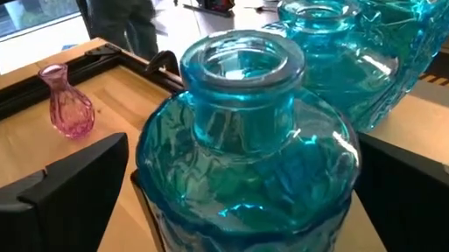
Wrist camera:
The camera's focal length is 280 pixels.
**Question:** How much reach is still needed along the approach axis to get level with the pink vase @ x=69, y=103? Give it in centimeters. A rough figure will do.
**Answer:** 28 centimeters

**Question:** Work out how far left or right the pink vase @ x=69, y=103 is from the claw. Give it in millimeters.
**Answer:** 210 millimeters left

